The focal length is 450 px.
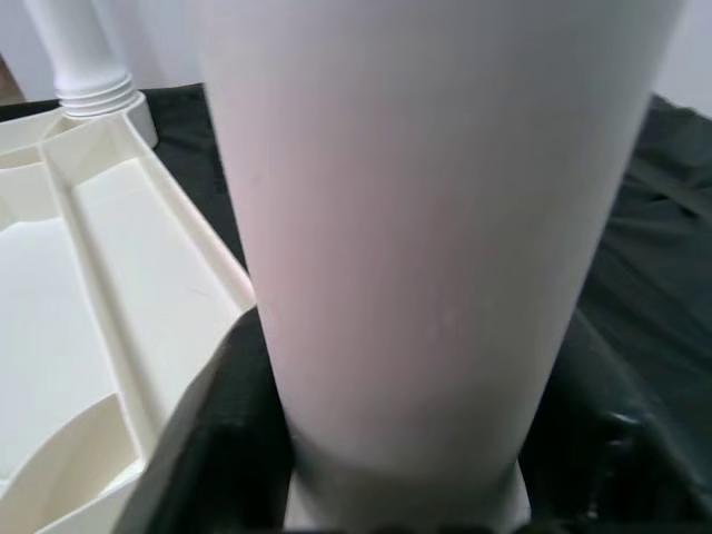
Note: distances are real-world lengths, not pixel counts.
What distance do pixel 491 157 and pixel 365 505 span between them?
0.160 ft

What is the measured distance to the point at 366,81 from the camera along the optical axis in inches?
1.52

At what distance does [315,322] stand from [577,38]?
3.7cm

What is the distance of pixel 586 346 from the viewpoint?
0.205ft

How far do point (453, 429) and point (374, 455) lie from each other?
10 millimetres

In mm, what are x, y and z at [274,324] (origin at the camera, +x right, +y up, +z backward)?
(-10, -7, -54)

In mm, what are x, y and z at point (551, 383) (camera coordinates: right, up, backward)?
(26, -16, -60)

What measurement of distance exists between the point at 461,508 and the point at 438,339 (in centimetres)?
2.9

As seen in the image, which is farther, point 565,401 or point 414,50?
point 565,401

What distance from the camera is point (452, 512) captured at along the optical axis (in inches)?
2.45

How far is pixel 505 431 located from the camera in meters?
0.057

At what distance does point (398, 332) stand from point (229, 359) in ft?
0.095

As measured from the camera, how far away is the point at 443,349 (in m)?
0.050

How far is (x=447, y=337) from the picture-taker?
0.162 feet

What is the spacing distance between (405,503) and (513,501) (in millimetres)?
17

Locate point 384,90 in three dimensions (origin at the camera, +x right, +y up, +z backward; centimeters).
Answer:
(0.2, 1.5, -3.9)

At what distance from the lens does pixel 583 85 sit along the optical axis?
0.040 metres

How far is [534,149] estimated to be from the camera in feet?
0.139

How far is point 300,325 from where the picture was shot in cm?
5.1
